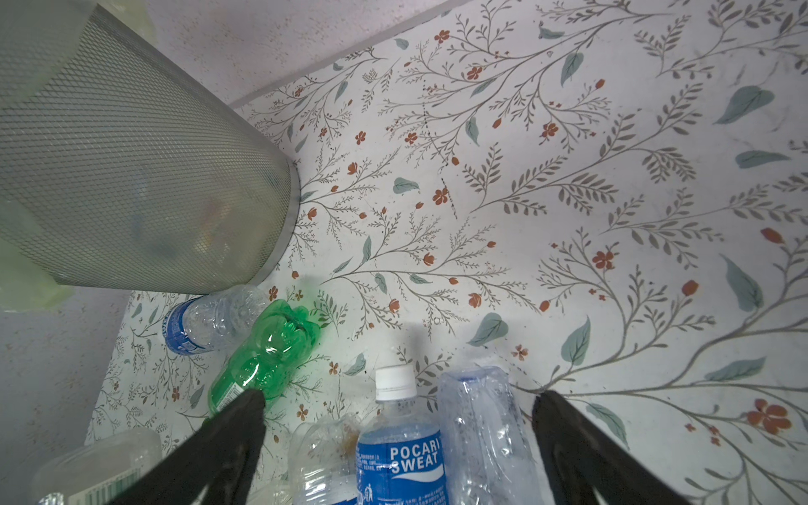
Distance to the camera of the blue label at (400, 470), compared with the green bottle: closer.
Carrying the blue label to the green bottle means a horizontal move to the left in the frame.
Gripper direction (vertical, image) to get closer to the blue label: down.
